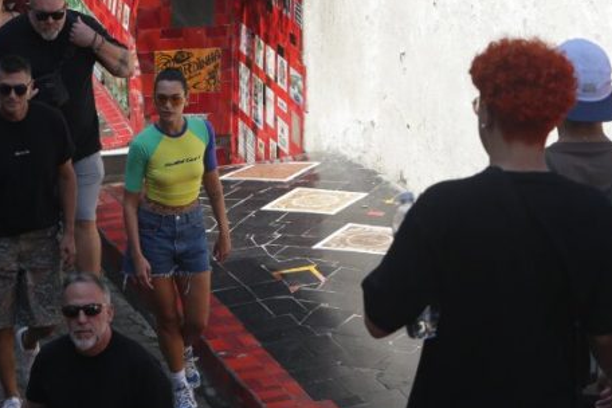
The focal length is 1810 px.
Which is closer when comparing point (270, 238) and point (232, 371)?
point (232, 371)

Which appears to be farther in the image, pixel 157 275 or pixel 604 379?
pixel 157 275

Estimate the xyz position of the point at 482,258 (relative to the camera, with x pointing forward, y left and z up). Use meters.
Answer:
(4.38, -0.42, -0.13)

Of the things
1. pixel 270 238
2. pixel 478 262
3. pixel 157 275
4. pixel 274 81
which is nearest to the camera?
pixel 478 262

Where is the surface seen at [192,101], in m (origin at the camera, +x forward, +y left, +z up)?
(13.03, 0.82, 0.74)

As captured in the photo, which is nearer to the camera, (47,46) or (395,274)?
(395,274)

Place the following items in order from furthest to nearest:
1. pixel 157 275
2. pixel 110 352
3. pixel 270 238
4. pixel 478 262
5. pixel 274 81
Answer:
1. pixel 274 81
2. pixel 270 238
3. pixel 157 275
4. pixel 110 352
5. pixel 478 262

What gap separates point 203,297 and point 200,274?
4.7 inches

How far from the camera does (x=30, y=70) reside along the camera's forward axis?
26.8 feet

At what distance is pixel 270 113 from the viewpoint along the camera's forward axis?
1276cm

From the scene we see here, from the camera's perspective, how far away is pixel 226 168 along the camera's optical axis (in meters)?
11.9

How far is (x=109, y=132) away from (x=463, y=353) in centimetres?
930

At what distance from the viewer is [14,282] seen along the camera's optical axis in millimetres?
8286

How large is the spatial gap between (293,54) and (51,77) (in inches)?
147

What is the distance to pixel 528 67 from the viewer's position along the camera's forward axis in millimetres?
4439

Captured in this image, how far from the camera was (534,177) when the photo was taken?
442 centimetres

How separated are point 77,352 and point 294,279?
3939mm

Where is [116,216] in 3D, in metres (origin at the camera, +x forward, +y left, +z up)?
(11.03, 1.16, -0.08)

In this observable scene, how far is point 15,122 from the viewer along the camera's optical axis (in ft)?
26.2

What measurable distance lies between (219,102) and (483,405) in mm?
8838

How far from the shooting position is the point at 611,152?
5154 millimetres

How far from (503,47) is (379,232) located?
596 cm

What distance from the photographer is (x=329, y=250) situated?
33.5 feet
